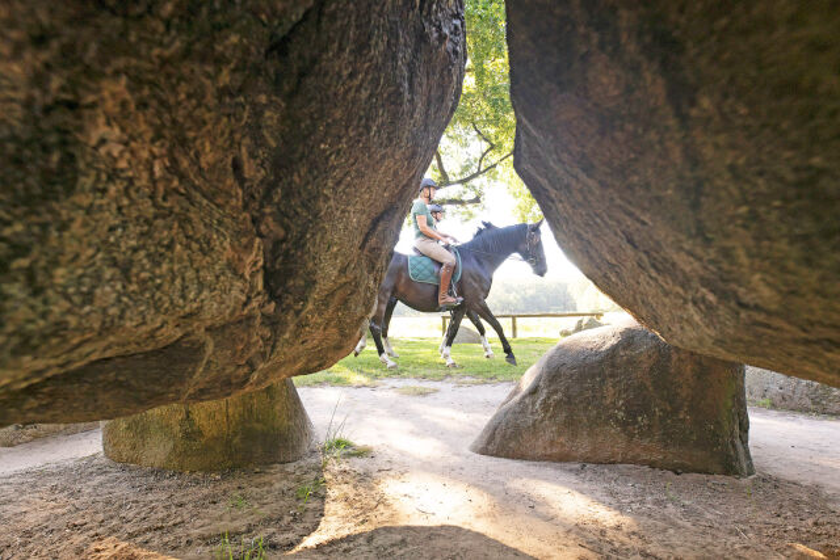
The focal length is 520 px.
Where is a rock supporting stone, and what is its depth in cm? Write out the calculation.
Pixel: (626, 407)
Opposite edges: (503, 404), (744, 409)
Size in pixels = √((744 − 503)² + (409 − 404)²) = 241 px
Real size ≈ 132.2 cm
Depth = focal length × real size ÷ size in pixels = 520 × 132.2 ÷ 241 = 285.2 cm
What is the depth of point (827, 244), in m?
1.654
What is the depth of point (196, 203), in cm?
176.1
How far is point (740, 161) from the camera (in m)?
1.692
